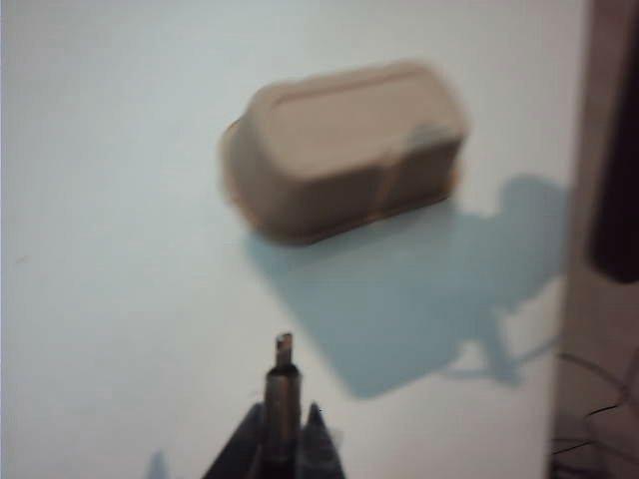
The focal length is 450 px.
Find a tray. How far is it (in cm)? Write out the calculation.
Position in the image: (344, 151)
Edges: (222, 176), (466, 132)
Size in pixels = √((466 − 222)² + (176 − 132)²) = 248 px
Physical size ≈ 17.5 cm
Depth = focal length × physical size / size in pixels = 450 × 17.5 / 248 = 31.8 cm
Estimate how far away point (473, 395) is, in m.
0.296
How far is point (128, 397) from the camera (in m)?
0.247
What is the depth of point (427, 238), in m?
0.342
